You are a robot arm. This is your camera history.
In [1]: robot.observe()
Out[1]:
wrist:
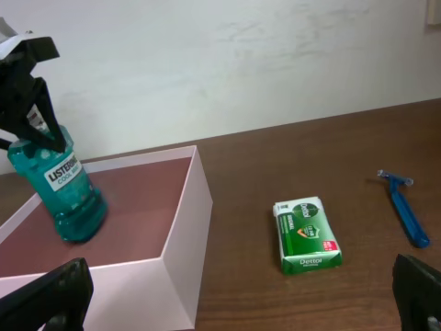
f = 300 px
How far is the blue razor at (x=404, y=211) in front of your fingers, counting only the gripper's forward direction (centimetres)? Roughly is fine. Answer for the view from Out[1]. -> 21 centimetres.
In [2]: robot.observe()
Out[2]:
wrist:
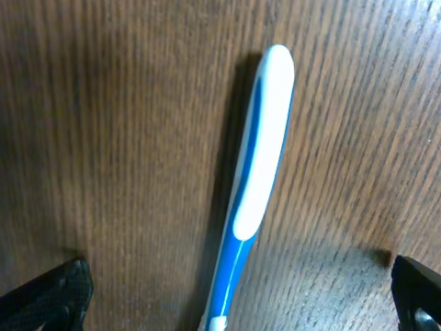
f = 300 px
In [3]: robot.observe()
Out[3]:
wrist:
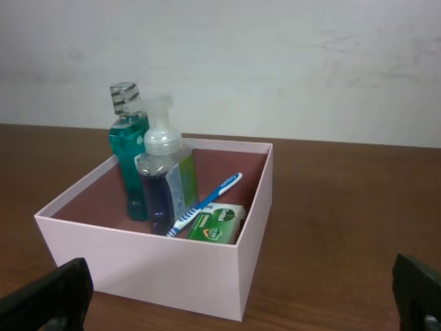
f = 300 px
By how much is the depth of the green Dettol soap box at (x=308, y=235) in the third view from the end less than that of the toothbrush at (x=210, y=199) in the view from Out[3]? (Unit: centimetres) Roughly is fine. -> 9 centimetres.
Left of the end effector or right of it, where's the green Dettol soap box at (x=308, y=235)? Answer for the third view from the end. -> Right.
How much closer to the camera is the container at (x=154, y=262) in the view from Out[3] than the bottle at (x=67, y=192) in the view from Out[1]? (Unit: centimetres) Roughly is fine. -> 9 centimetres.
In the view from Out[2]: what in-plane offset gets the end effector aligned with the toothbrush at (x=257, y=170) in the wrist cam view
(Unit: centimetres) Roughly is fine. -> 1 centimetre right, 4 centimetres up.
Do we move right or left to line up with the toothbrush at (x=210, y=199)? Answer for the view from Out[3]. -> Left.
